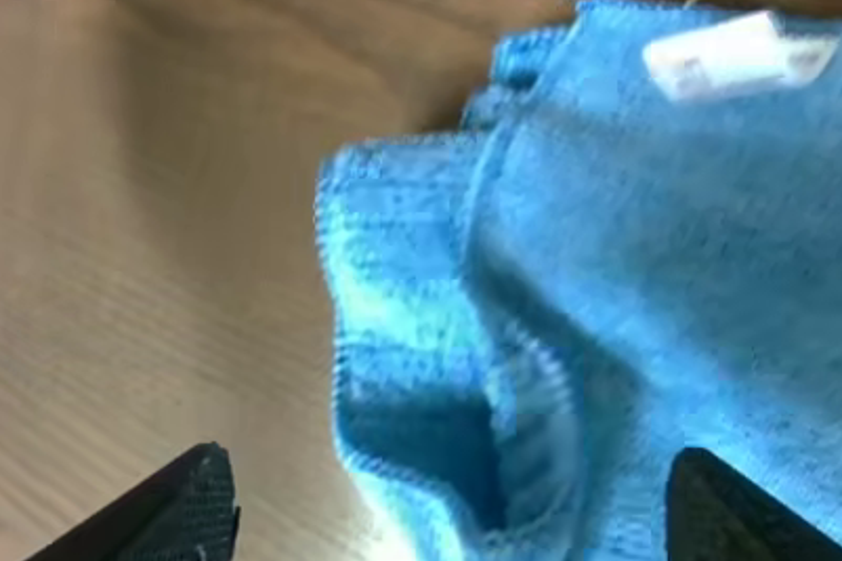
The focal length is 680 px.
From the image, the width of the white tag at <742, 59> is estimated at 1.3 cm.
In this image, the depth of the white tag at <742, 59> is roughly 11.8 cm.
